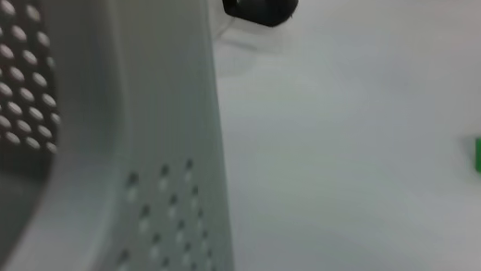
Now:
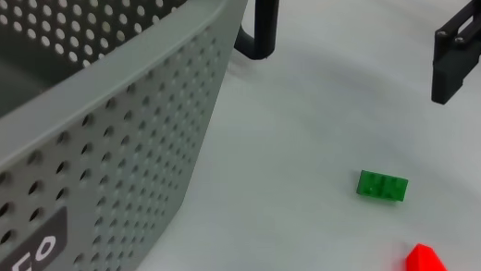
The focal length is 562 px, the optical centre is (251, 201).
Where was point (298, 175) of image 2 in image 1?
[385, 176]
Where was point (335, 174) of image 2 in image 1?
[437, 153]
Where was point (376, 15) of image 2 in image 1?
out of view
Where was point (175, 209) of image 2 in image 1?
out of view
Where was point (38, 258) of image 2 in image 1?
out of view
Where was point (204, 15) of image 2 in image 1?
[74, 258]
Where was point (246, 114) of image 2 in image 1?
[287, 106]
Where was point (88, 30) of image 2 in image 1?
[29, 109]
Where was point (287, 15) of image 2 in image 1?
out of view
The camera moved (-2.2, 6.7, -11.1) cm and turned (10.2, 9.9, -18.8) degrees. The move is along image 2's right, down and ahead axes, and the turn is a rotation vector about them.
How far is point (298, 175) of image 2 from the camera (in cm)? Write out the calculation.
In image 1: (385, 176)
Lens distortion: small
Corrected for the turn = (385, 176) rotated by (-10.2, -9.9, 18.8) degrees = (273, 303)
Shift in y = 303 − 175 = 128 px
Pixels from centre = 303 − 201 = 102 px
Depth = (focal length × move down − pixels from centre × move ahead) ÷ shift = (562 × 6.7 − 102 × (-11.1)) ÷ 128 = (3765.4 − (-1132.2)) ÷ 128 = 4897.6 ÷ 128 = 38.3 cm
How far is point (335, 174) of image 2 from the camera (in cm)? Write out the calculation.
In image 1: (437, 153)
Lens distortion: small
Corrected for the turn = (437, 153) rotated by (-10.2, -9.9, 18.8) degrees = (326, 297)
Shift in y = 297 − 174 = 123 px
Pixels from centre = 297 − 201 = 96 px
Depth = (focal length × move down − pixels from centre × move ahead) ÷ shift = (562 × 6.7 − 96 × (-11.1)) ÷ 123 = (3765.4 − (-1065.6)) ÷ 123 = 4831 ÷ 123 = 39.3 cm
